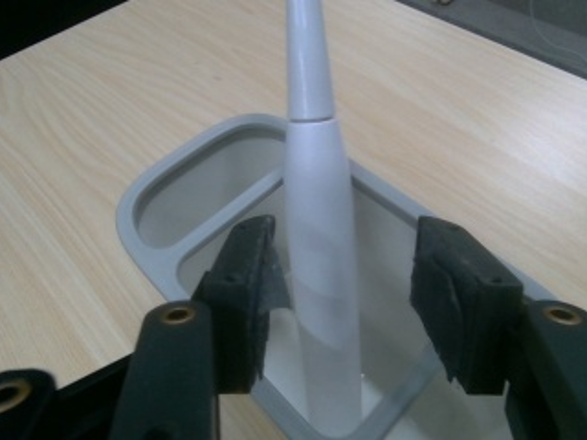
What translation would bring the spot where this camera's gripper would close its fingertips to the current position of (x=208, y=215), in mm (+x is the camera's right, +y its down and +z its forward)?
(-47, -8, 52)

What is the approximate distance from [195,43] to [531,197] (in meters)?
0.315

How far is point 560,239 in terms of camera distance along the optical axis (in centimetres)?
24.4

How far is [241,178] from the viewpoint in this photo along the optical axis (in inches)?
6.60

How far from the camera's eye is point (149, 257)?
4.91 inches

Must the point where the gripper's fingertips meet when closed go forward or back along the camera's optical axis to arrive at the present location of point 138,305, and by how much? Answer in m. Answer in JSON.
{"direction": "forward", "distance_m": 0.126}

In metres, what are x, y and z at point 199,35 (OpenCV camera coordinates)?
(-0.090, -0.176, 0.382)

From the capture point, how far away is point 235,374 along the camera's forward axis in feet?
0.241

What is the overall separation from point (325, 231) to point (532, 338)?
56 millimetres

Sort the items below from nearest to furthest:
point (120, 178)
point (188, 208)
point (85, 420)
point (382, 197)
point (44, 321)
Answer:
point (85, 420) < point (382, 197) < point (188, 208) < point (44, 321) < point (120, 178)

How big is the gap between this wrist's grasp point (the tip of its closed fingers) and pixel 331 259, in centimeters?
0.5

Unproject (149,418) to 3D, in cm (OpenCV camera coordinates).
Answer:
(-1.7, 2.4, 4.8)

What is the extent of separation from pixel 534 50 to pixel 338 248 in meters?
1.754

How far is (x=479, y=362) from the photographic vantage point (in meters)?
0.074

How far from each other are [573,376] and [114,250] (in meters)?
0.256

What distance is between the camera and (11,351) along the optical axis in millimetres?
229

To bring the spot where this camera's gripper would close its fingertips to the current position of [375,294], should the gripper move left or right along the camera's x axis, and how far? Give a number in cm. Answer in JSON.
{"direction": "right", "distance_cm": 2.1}

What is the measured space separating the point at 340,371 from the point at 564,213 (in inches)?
8.09

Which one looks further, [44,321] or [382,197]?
[44,321]

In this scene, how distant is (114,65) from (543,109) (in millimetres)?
369

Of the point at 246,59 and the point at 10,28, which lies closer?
the point at 246,59

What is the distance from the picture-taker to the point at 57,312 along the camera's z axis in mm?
239

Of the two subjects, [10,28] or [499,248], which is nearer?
[499,248]

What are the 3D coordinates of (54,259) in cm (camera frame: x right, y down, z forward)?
(-15.3, 2.5, 25.9)

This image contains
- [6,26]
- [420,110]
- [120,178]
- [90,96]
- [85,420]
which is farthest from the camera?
[6,26]

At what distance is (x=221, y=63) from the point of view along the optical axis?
0.355 metres

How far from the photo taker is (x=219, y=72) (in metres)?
0.347
